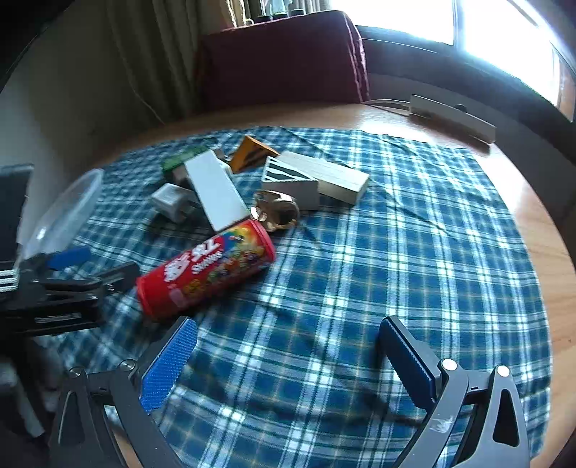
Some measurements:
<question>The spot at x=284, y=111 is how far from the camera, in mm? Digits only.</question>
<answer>374</answer>
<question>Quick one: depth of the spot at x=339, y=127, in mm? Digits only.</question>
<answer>296</answer>
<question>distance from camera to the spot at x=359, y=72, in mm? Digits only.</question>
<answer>359</answer>
